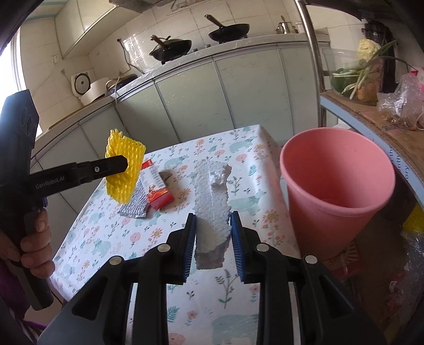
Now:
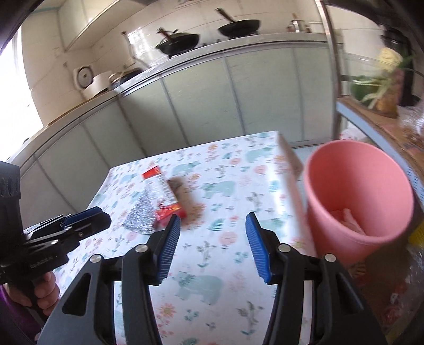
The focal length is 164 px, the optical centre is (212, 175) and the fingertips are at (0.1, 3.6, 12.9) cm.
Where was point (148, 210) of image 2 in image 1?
[141, 198]
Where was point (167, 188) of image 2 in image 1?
[158, 176]
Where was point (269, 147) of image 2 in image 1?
[251, 139]
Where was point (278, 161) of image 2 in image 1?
[258, 149]
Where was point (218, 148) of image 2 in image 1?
[205, 143]
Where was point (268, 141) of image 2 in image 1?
[250, 134]
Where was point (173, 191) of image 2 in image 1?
[164, 180]
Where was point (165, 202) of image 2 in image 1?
[155, 187]
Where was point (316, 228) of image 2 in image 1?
[291, 202]
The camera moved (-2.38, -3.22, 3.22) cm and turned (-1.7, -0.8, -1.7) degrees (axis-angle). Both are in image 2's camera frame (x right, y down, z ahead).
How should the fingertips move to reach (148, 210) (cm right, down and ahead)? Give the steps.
In image 1: (141, 198)
Lens distortion: too large to triangulate
Depth by eye ≈ 28.0 cm
Right of the camera ≈ -11.9 cm
Down from the camera ≈ 6.5 cm
From the fingertips = (right, down, depth) - fingertips = (-11.9, 6.5, 28.0) - (0.1, 3.6, 12.9) = (-12.0, 2.9, 15.1) cm
Between the fingers? no
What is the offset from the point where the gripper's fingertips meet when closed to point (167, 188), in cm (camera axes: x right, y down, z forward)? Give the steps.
In image 1: (158, 176)
Lens distortion: small
With the camera's turn undone = (158, 176) rotated by (1.7, 0.8, 1.7) degrees = (161, 170)
Shift in y = 170 - 188 = -18 px
Pixels from centre = 170 - 175 = -5 px
Depth = (focal length * move down - pixels from centre * move ahead) / shift = (164 * (-3.22) - (-5) * 3.22) / (-18) = (-528.08 - (-16.1)) / (-18) = -511.98 / (-18) = 28.4 cm
Right of the camera ≈ -8.1 cm
Down from the camera ≈ 2.3 cm
From the fingertips = (right, down, depth) - fingertips = (-8.1, 2.3, 28.4) - (0.1, 3.6, 12.9) = (-8.2, -1.3, 15.5) cm
Between the fingers? no
